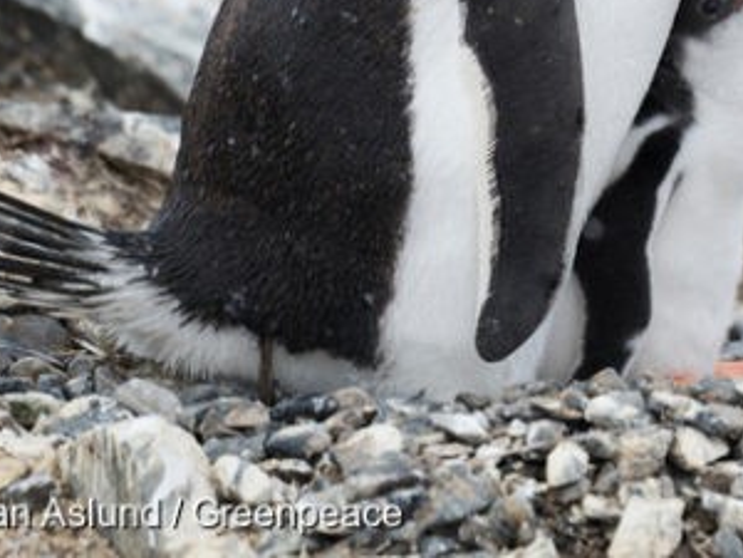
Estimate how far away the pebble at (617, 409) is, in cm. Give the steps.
Edges: (583, 409), (644, 409)
Physical span ≈ 10.1 cm
Apparent span = 644 − 583 = 61 px
Focal length ≈ 4570 px
Distance = focal length × physical span ÷ apparent span = 4570 × 10.1 ÷ 61 = 756.7 cm
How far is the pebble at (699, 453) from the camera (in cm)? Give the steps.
Edges: (670, 449), (728, 449)
Physical span ≈ 9.6 cm
Apparent span = 728 − 670 = 58 px
Distance = focal length × physical span ÷ apparent span = 4570 × 9.6 ÷ 58 = 756.4 cm
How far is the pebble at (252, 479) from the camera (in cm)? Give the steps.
Edges: (212, 464), (282, 499)
Physical span ≈ 12.2 cm
Apparent span = √((282 − 212)² + (499 − 464)²) = 78 px
Distance = focal length × physical span ÷ apparent span = 4570 × 12.2 ÷ 78 = 714.8 cm
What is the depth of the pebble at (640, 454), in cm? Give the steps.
Edges: (615, 450), (669, 450)
Physical span ≈ 8.6 cm
Apparent span = 669 − 615 = 54 px
Distance = focal length × physical span ÷ apparent span = 4570 × 8.6 ÷ 54 = 727.8 cm
